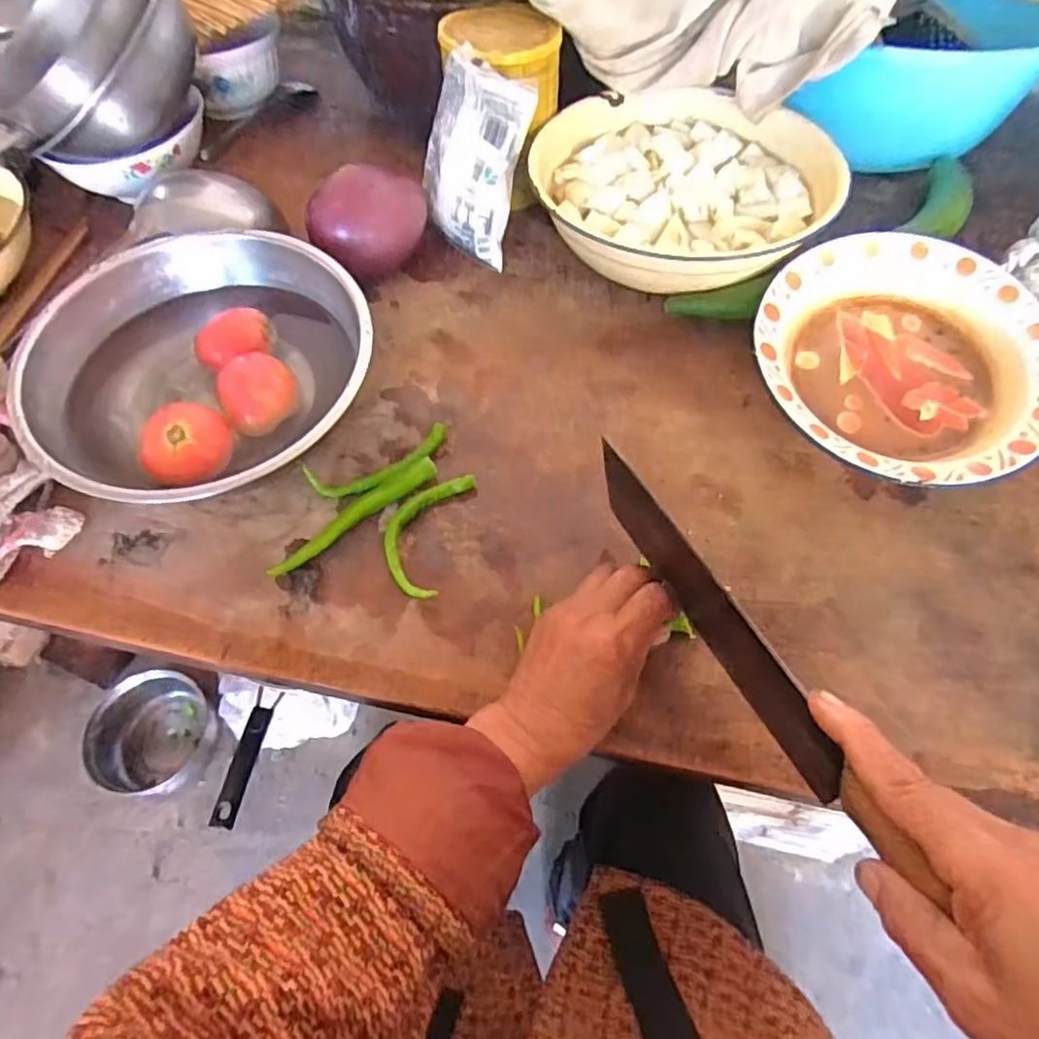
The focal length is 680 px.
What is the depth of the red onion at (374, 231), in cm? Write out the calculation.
Opposite edges: (305, 221), (427, 221)
Actual span ≈ 10.3 cm
Apparent span = 427 − 305 = 122 px
Distance from the camera = focal length × actual span ÷ apparent span = 680 × 10.3 ÷ 122 = 57.4 cm
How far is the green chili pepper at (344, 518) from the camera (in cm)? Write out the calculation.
Opposite edges: (270, 571), (435, 463)
Actual span ≈ 14.0 cm
Apparent span = √((435 − 270)² + (571 − 463)²) = 197 px
Distance from the camera = focal length × actual span ÷ apparent span = 680 × 14.0 ÷ 197 = 48.3 cm
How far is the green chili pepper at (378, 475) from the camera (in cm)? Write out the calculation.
Opposite edges: (305, 478), (447, 432)
Actual span ≈ 11.0 cm
Apparent span = √((447 − 305)² + (478 − 432)²) = 149 px
Distance from the camera = focal length × actual span ÷ apparent span = 680 × 11.0 ÷ 149 = 50.2 cm
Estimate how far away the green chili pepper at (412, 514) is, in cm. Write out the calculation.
Opposite edges: (457, 476), (413, 599)
Actual span ≈ 9.1 cm
Apparent span = √((457 − 413)² + (599 − 476)²) = 131 px
Distance from the camera = focal length × actual span ÷ apparent span = 680 × 9.1 ÷ 131 = 47.2 cm
